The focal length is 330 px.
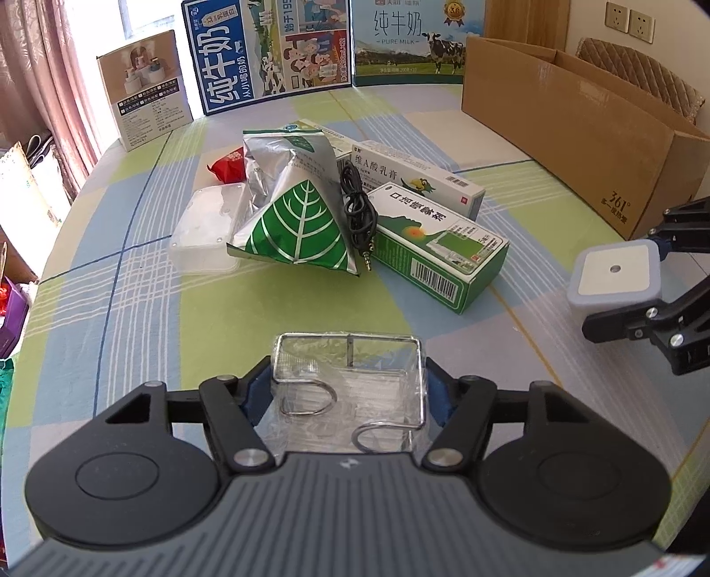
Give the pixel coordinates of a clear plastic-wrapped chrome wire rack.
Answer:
[351, 391]

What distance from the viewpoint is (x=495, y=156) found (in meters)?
0.354

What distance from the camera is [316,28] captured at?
1.453 ft

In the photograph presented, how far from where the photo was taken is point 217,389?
9.0cm

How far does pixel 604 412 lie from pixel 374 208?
20.4 centimetres

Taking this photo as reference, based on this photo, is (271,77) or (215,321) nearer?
(215,321)

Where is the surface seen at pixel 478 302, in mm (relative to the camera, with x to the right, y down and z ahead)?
(87, 14, 212)

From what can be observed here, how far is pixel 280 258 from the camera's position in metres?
0.197

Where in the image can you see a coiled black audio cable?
[360,213]

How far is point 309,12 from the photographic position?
41.6cm

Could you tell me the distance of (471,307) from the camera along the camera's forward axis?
0.690 ft

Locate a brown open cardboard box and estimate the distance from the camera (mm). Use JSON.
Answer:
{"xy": [573, 128], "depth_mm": 267}

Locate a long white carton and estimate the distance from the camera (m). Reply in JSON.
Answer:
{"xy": [417, 177], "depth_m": 0.254}

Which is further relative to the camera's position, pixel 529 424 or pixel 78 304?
pixel 78 304

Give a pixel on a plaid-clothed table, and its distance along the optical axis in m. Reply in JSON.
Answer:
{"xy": [133, 284], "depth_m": 0.239}

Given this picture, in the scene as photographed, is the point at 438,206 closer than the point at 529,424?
No

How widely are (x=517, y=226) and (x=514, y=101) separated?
201mm

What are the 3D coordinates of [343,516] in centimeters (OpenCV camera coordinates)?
(-0.1, 3.8, 4.5)

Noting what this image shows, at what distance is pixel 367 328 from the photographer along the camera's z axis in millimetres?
204

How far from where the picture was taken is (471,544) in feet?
0.120

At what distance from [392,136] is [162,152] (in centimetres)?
33.3

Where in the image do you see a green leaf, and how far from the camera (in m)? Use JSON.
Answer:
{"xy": [293, 208], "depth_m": 0.205}

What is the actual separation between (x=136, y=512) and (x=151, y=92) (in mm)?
575
